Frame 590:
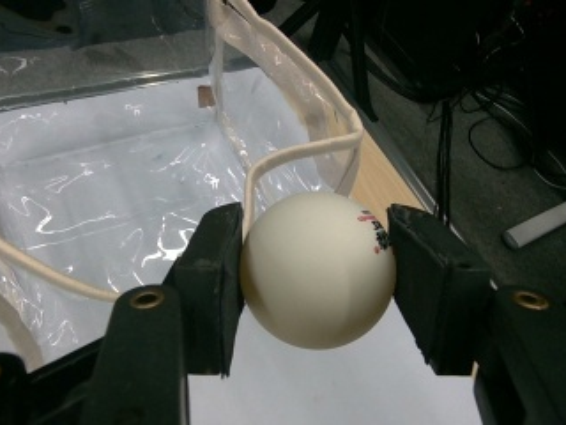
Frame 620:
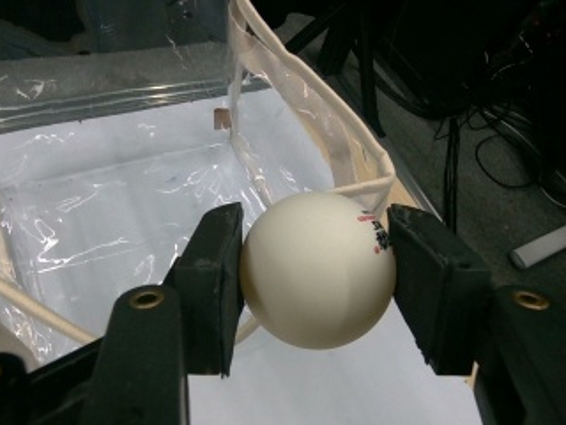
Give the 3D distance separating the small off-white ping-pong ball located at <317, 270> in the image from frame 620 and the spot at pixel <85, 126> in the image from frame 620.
39.7 centimetres
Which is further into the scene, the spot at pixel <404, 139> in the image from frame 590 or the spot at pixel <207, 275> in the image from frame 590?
the spot at pixel <404, 139> in the image from frame 590
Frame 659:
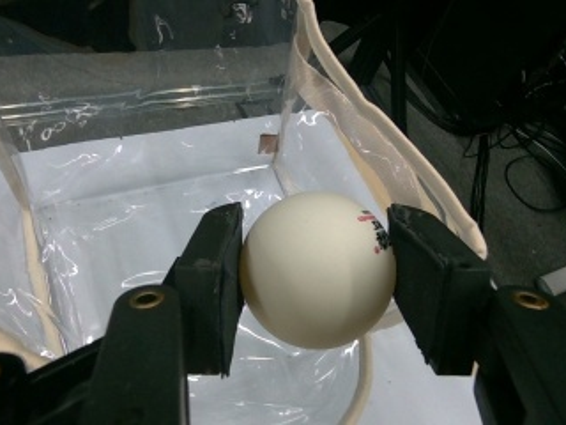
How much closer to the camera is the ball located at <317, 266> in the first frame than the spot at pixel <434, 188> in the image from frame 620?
128.5 centimetres
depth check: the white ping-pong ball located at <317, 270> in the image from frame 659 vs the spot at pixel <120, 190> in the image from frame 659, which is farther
the spot at pixel <120, 190> in the image from frame 659
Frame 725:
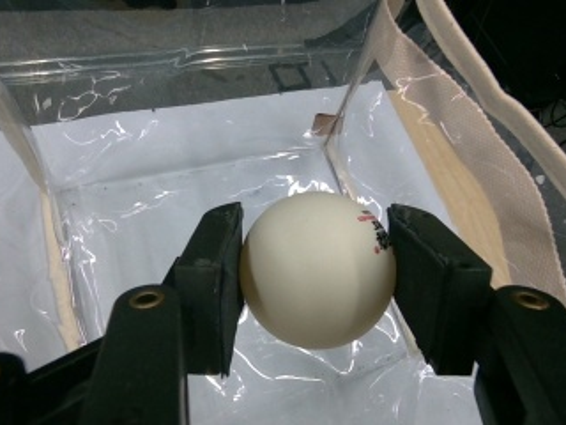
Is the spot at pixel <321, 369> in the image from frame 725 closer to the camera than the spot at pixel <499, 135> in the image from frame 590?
yes
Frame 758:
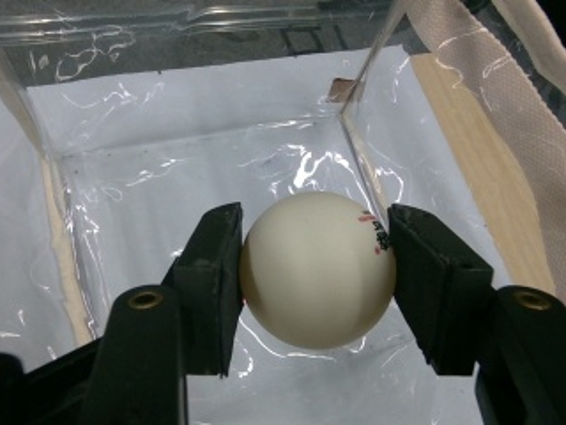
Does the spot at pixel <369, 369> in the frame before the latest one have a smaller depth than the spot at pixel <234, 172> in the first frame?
yes
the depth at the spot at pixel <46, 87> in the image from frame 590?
37.2 centimetres
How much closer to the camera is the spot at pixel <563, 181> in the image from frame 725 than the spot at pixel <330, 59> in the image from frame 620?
132.8 centimetres
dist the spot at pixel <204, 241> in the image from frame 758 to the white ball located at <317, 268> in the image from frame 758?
2.6 centimetres
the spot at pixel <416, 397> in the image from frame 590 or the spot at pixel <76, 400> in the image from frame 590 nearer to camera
the spot at pixel <76, 400> in the image from frame 590
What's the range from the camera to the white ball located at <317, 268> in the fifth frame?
8.7 centimetres
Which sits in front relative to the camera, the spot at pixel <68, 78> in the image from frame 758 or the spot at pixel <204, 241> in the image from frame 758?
the spot at pixel <204, 241> in the image from frame 758
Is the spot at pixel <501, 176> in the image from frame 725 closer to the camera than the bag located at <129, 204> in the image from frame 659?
yes
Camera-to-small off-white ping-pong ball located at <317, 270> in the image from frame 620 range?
8.7 centimetres
